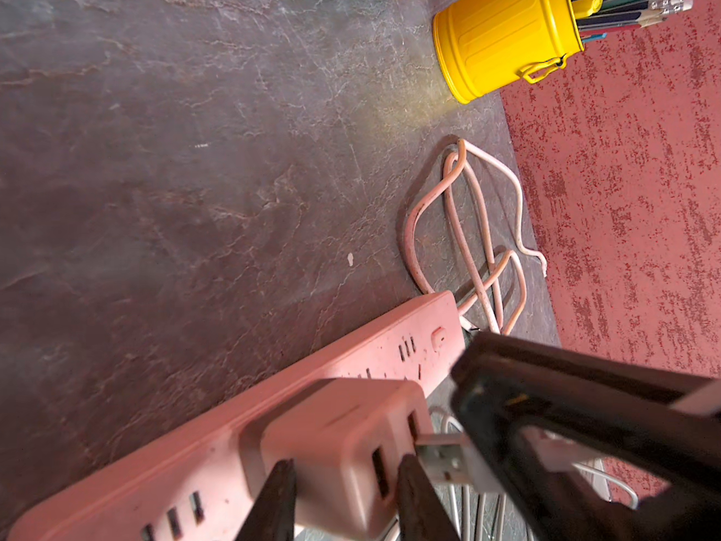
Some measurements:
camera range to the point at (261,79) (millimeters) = 181
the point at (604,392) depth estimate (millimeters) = 79
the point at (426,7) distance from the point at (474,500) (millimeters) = 423
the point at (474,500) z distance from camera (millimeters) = 291
